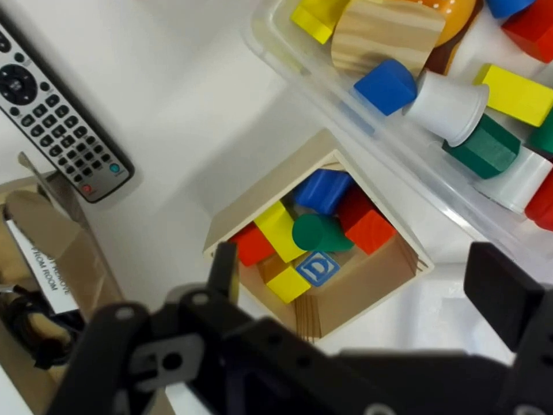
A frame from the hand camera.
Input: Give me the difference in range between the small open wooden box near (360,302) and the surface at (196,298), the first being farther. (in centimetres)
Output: Relative to the camera, the small open wooden box near (360,302) is deeper than the surface at (196,298) by 23.8 centimeters.
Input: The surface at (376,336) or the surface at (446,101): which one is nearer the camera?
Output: Weighing the surface at (376,336) against the surface at (446,101) for camera distance, the nearer is the surface at (446,101).
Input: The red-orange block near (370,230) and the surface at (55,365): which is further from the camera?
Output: Depth comparison of the red-orange block near (370,230) and the surface at (55,365): the farther is the surface at (55,365).
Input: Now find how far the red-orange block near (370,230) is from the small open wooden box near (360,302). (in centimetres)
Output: distance from the small open wooden box near (360,302) to the red-orange block near (370,230) is roughly 8.0 centimeters
